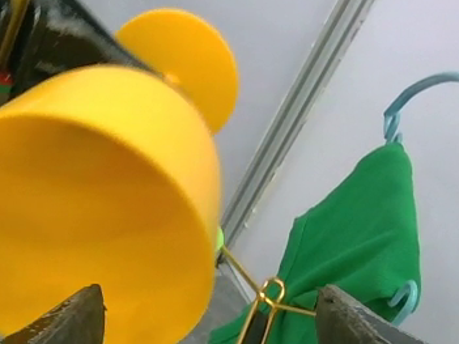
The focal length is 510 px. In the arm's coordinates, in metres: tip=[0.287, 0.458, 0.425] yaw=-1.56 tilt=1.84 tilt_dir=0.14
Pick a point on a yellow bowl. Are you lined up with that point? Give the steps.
Yellow bowl: pixel (71, 212)
Spot straight below the gripper: (207, 298)
Gap right in the image ≈ -0.047 m
Gap up in the image ≈ 0.034 m
Image right, in the arm's axes = (cos(yaw), sin(yaw)) = (cos(-1.56), sin(-1.56)) = (0.011, -1.000)
Image up, in the arm's axes = (-sin(yaw), cos(yaw)) = (1.000, 0.011)
Move = gap right × image right + gap up × image up = -0.047 × (0.011, -1.000) + 0.034 × (1.000, 0.011) = (0.033, 0.047) m
Target = tip + move = (0.287, 0.458) + (0.033, 0.047) = (0.320, 0.505) m
Length of the move = √(0.033² + 0.047²) = 0.057 m
Lined up (within 0.02 m)? 0.057 ≥ 0.02, so no
